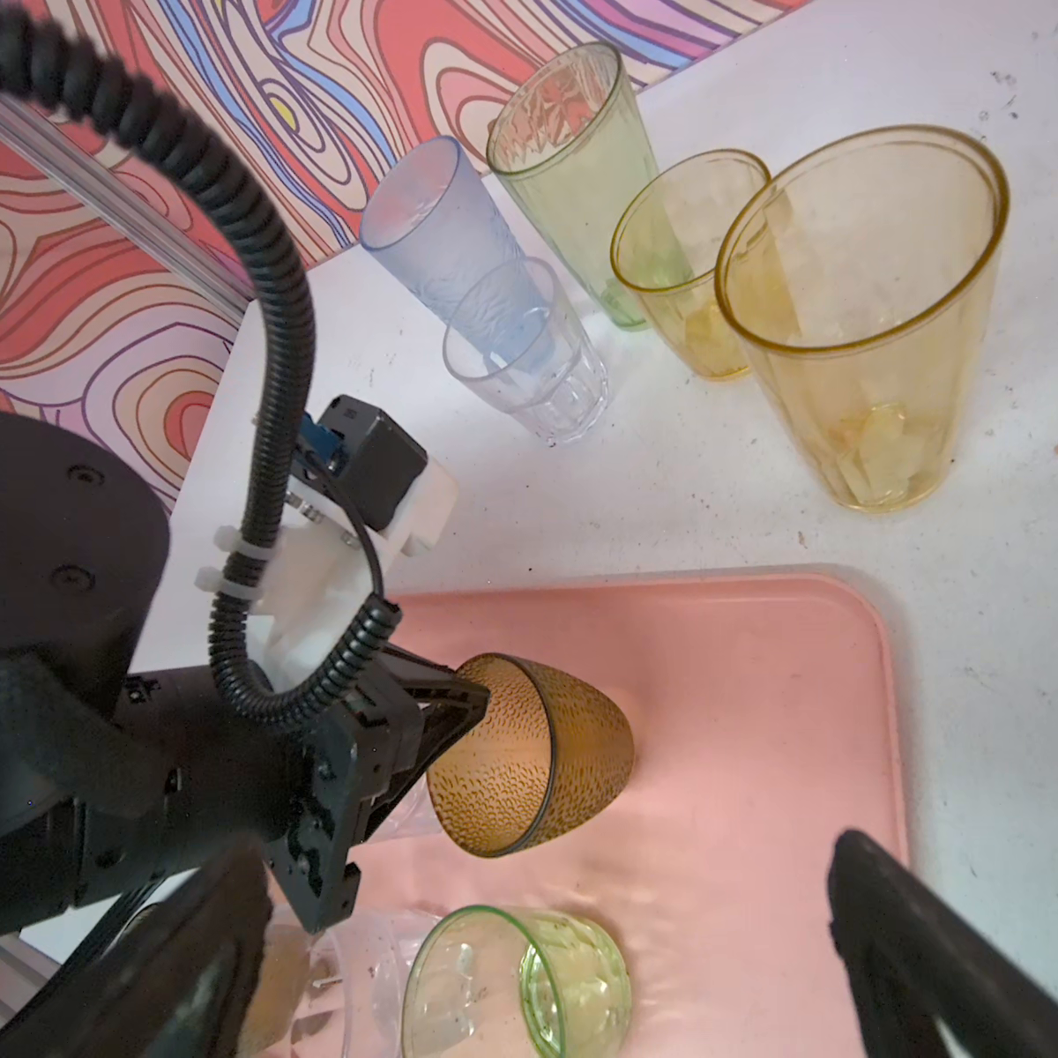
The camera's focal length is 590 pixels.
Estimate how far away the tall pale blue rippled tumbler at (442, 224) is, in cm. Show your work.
True size ≈ 7.4 cm
Edge pixels: (389, 271), (485, 189)
Size in the image = √((485 - 389)² + (271 - 189)²) = 126 px
Distance from the camera = focal length × true size / size in the image = 590 × 7.4 / 126 = 34.7 cm
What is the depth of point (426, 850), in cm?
34.6
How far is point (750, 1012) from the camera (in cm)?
23.8
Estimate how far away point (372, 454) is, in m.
0.185
